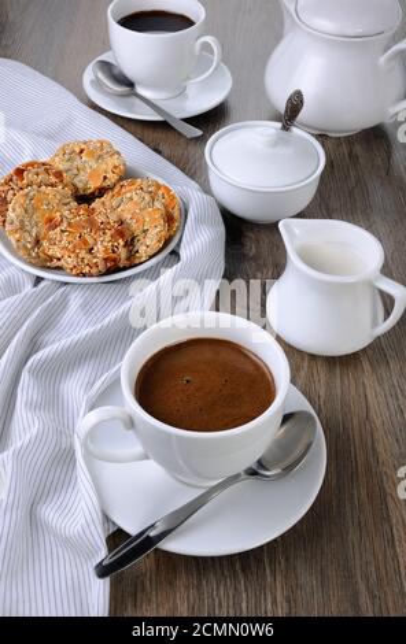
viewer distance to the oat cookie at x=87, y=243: 92.8 centimeters
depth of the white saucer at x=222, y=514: 77.0 centimeters
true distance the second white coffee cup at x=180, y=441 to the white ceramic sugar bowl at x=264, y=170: 29.9 centimeters
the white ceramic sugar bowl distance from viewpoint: 96.6 centimeters
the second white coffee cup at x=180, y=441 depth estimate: 74.0 centimeters
